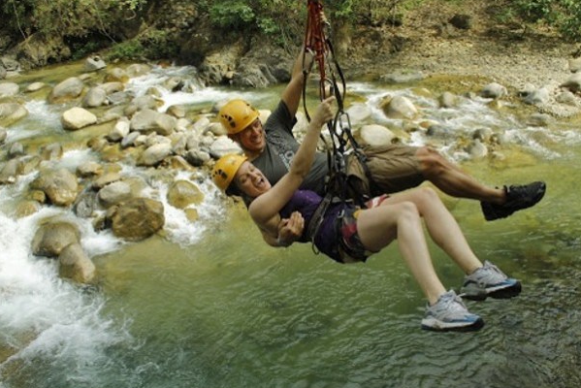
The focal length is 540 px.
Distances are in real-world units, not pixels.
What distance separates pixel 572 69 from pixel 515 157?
387 centimetres

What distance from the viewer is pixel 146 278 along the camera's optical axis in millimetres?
6224

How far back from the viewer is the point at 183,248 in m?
6.83

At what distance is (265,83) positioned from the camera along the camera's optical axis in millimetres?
11714

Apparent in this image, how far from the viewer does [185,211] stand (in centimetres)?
747

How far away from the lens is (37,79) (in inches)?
517

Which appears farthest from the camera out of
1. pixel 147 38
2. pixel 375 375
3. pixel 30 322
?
pixel 147 38

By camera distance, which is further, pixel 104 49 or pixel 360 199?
pixel 104 49

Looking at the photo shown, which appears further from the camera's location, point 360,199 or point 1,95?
point 1,95

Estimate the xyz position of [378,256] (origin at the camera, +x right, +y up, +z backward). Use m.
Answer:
(0.96, -0.68, -5.91)

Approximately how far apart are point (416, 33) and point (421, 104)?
3.79 m

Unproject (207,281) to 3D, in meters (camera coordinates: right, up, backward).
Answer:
(-0.93, -0.98, -6.06)

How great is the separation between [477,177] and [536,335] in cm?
342

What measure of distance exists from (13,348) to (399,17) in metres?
11.1

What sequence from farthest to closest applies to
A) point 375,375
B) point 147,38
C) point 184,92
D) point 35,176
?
1. point 147,38
2. point 184,92
3. point 35,176
4. point 375,375

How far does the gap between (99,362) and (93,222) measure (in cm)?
259

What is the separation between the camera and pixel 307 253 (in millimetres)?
6249

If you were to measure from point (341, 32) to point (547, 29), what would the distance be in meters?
4.63

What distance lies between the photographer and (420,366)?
14.3 feet

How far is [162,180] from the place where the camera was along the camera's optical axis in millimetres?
7948

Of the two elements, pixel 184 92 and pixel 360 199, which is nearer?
pixel 360 199

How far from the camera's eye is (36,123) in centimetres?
1020

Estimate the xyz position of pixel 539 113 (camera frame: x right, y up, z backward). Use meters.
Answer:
(4.17, 1.36, -9.16)
